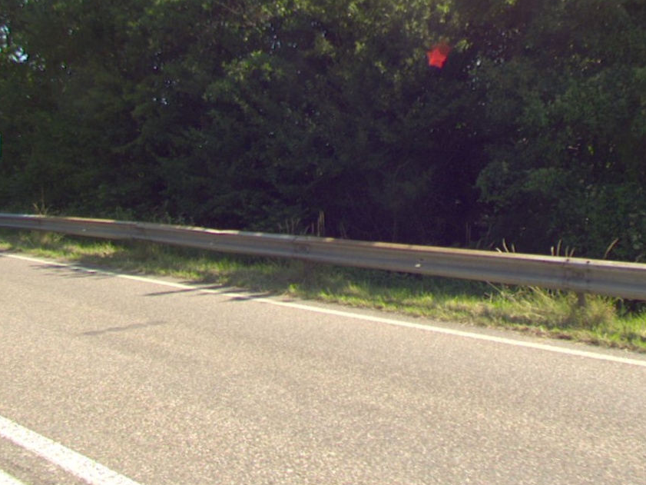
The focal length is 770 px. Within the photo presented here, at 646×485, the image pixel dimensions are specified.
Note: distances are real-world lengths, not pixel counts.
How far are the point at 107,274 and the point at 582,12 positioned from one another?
27.9 ft

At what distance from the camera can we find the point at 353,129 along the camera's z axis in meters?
15.5

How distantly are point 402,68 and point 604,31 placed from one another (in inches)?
167

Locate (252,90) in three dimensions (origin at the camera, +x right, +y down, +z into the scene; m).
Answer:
(-1.56, -3.28, 16.82)

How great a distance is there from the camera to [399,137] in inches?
580

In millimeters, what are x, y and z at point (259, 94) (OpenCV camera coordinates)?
(-1447, -3268, 17328)

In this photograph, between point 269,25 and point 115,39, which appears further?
point 115,39

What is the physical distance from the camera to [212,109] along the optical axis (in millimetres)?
19464

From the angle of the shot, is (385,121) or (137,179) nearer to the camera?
(385,121)

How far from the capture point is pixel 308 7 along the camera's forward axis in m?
16.4

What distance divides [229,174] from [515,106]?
296 inches

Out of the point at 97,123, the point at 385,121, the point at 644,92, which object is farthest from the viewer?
the point at 97,123

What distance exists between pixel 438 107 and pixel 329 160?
244 centimetres

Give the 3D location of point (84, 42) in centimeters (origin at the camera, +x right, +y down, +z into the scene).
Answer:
(-705, -573, 2247)

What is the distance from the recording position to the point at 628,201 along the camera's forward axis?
11.9 meters

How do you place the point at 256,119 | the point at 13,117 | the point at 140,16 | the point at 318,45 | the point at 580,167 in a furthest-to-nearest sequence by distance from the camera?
the point at 13,117 → the point at 140,16 → the point at 318,45 → the point at 256,119 → the point at 580,167

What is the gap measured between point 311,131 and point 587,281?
8705 millimetres

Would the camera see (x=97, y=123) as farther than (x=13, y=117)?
No

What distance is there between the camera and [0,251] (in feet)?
50.5

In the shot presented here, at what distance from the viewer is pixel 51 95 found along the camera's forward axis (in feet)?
89.7

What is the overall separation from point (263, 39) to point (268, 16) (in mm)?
700

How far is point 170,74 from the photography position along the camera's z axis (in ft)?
67.6

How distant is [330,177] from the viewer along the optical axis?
16.5 metres
